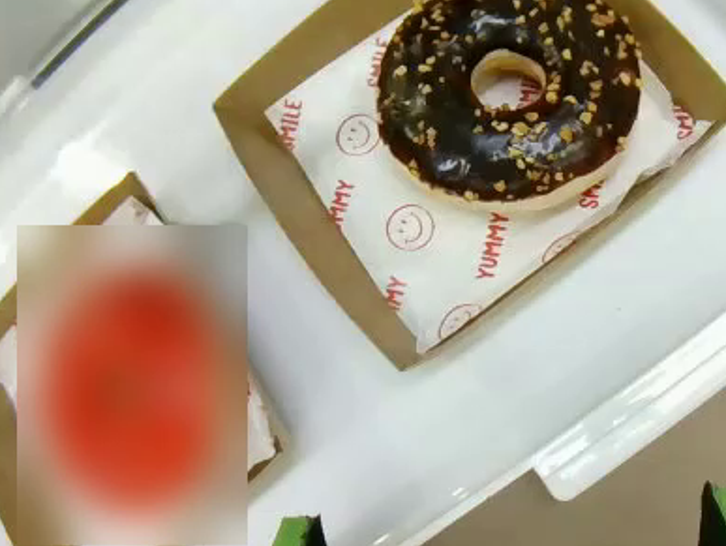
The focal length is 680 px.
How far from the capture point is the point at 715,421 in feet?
0.677

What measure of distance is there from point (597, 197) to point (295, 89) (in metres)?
0.127

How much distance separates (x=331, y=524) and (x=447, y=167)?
0.134 metres

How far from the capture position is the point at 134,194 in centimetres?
26.8

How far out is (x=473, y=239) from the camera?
0.786 feet

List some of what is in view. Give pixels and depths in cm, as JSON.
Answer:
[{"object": "red-glazed donut", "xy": [134, 385], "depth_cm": 23.8}, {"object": "chocolate nut donut", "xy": [507, 87], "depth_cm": 23.6}]

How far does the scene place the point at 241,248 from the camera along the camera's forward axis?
0.906 feet

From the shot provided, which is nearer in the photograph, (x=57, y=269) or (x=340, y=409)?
(x=340, y=409)

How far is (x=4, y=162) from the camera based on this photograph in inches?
13.26

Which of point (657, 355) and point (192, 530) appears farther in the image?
point (192, 530)

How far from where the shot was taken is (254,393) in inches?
9.69

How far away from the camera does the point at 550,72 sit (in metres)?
0.215

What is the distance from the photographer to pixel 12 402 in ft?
0.984

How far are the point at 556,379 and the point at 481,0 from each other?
0.135m

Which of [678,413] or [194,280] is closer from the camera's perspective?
[678,413]

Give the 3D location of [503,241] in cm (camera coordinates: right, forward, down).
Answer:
(4.9, 23.6, -1.1)

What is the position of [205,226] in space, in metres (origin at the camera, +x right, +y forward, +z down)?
(-0.067, 0.284, -0.020)

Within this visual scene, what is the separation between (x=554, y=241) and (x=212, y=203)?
5.63 inches
